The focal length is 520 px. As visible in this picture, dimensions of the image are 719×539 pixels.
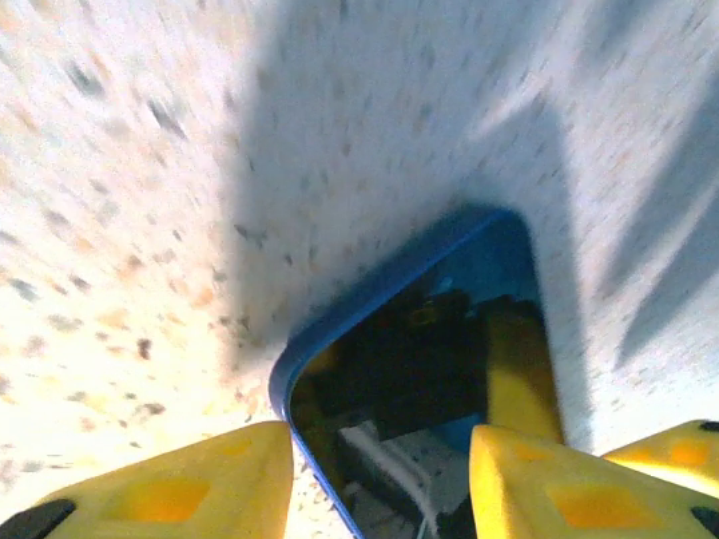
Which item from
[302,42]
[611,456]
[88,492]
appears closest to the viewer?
[88,492]

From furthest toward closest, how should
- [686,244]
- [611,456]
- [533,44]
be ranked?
[686,244]
[611,456]
[533,44]

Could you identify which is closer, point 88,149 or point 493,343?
point 88,149

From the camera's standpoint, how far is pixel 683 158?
0.599 ft

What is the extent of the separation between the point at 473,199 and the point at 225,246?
0.204 feet

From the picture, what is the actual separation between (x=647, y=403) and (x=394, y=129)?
0.190 meters

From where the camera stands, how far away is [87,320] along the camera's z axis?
81 millimetres

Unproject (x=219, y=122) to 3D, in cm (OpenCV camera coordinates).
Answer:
(-2.3, -2.4, 8.5)

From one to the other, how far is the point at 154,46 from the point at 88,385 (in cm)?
5.4

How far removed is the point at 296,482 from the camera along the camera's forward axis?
0.116 m

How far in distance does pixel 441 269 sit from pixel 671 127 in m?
0.112

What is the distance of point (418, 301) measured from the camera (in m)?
0.118

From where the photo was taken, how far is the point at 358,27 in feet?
0.308

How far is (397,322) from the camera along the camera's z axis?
0.380 feet

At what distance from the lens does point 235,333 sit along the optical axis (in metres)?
0.097

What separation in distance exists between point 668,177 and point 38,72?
18.9cm

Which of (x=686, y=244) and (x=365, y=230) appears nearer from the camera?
(x=365, y=230)

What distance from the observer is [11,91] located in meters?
0.068

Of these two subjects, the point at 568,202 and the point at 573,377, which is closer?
the point at 568,202

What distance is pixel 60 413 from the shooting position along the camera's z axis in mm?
83

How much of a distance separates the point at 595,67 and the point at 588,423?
0.422 ft

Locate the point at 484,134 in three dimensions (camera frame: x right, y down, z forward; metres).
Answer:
(0.029, -0.032, 0.120)

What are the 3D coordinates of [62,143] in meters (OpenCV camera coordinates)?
(-0.041, -0.018, 0.073)
